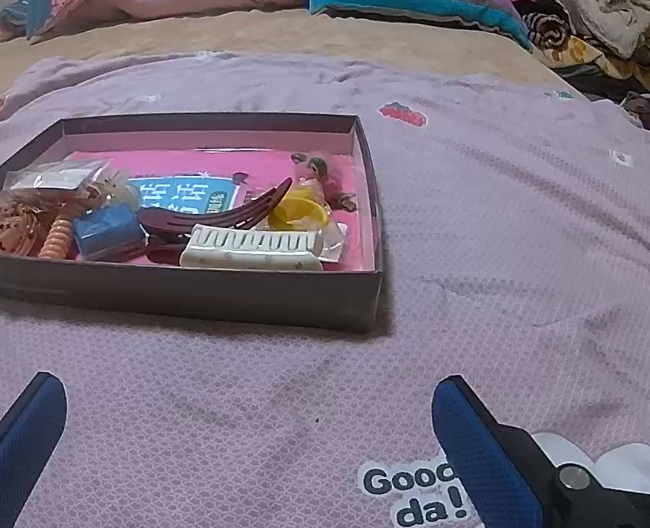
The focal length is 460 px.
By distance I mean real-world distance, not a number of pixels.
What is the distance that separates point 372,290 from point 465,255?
0.100 m

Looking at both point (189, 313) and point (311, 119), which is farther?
point (311, 119)

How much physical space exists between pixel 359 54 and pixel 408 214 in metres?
0.547

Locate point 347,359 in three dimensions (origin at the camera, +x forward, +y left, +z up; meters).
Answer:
(0.232, -0.012, -0.049)

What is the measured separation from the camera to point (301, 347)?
0.238m

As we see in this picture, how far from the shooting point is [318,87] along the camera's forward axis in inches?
22.25

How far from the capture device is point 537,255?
12.08 inches

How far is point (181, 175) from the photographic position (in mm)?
372

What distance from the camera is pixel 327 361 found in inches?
9.06

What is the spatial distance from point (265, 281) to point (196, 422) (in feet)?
0.255

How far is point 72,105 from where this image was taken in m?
0.501

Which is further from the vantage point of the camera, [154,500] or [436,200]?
[436,200]

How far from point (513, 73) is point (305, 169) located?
64.8 cm

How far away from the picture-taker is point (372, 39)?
0.890 m

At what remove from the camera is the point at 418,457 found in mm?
190

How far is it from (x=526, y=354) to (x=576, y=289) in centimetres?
8.2

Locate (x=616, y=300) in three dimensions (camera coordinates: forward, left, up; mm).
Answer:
(272, -206, -26)

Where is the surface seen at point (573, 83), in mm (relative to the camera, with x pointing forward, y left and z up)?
(1419, -952, 646)

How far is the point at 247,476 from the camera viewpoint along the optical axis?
0.586 ft

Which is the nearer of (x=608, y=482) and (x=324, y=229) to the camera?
(x=608, y=482)

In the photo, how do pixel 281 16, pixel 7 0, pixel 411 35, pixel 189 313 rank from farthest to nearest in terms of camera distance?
pixel 7 0 → pixel 281 16 → pixel 411 35 → pixel 189 313

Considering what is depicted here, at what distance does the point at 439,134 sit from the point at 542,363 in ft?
0.971

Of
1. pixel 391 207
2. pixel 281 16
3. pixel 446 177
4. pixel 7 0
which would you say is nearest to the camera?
pixel 391 207
